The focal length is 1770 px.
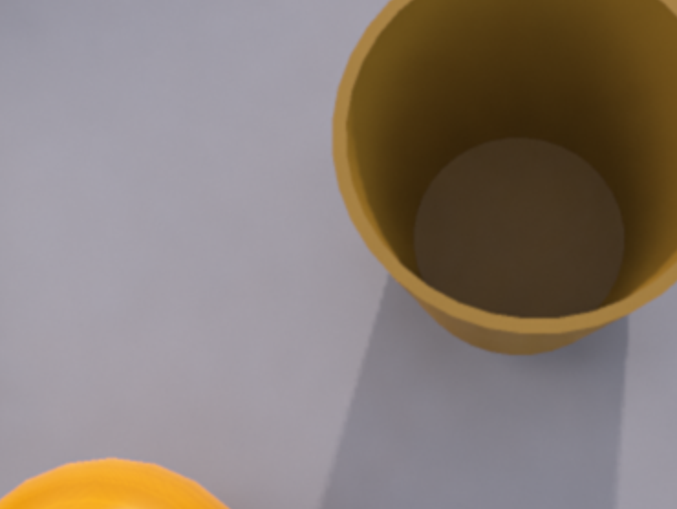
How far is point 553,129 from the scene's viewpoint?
0.449 meters

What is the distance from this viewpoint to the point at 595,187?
45.3 cm

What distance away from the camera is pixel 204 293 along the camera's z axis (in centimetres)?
45.7

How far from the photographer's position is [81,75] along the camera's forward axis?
0.473 m

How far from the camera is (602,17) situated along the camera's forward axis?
15.44 inches

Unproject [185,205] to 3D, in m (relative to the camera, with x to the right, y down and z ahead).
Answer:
(-0.040, -0.013, 0.463)

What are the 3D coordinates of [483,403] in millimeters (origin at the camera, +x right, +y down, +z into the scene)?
(37, 38, 446)

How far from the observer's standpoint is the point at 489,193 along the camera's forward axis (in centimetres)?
45.5

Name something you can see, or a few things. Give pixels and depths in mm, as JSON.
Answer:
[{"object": "cup", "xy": [537, 143], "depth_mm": 457}]

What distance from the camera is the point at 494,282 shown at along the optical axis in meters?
0.449

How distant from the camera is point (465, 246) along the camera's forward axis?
452 millimetres
